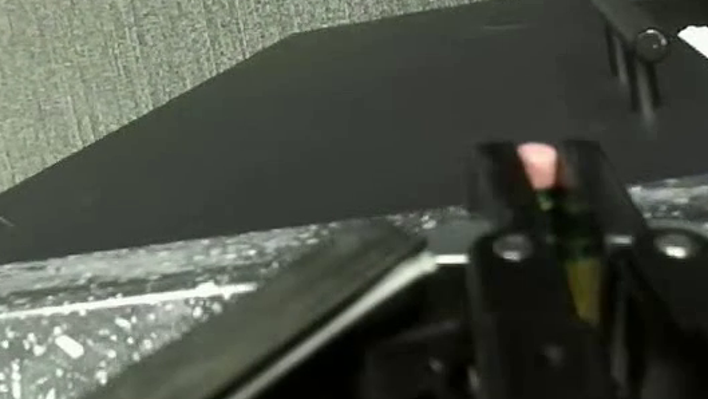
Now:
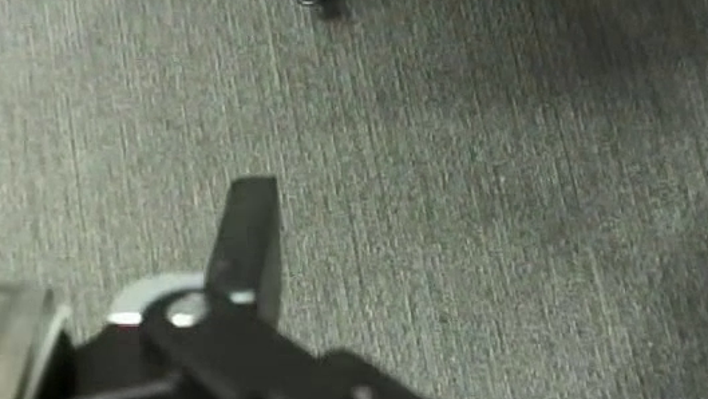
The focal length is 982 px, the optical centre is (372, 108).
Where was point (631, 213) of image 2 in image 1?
out of view
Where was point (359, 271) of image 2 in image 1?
out of view
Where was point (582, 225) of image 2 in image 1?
out of view
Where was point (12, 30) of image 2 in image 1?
out of view
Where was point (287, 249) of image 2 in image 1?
out of view
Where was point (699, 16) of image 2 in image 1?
out of view
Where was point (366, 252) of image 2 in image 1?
out of view
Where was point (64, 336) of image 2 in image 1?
on the gripper
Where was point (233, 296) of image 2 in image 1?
on the gripper
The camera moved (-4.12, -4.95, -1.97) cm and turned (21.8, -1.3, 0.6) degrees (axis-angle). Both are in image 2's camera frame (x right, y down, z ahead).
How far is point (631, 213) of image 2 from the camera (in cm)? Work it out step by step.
Same point in image 1: out of view, so can't triangulate
Estimated depth ≈ 105.3 cm
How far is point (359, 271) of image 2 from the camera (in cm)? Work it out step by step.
Same point in image 1: out of view, so can't triangulate
Estimated depth ≈ 109.0 cm
